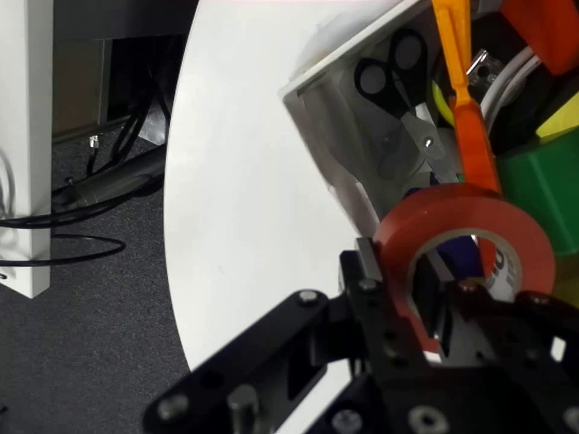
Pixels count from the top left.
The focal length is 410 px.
How far back from the lens is the spot at (163, 375), in meters?
Answer:
Depth: 1.792 metres.
camera distance: the spot at (215, 82) less than the spot at (462, 208)?
Answer:
No
Estimate the extra distance from the camera to the spot at (272, 122) compared with the spot at (558, 278). Measure in meters.
Answer:
Around 0.094 metres, I think.
From where this photo was taken, how far away is the spot at (452, 349), in meters?
Answer:
It's about 0.119 metres away.
How far is the spot at (43, 410) from me, looking through this camera, in meters?
Answer:
Approximately 2.315 metres.
how far apart the spot at (163, 375) and the spot at (215, 82)
Measure in meters.
Answer:
I'd say 1.726 metres.
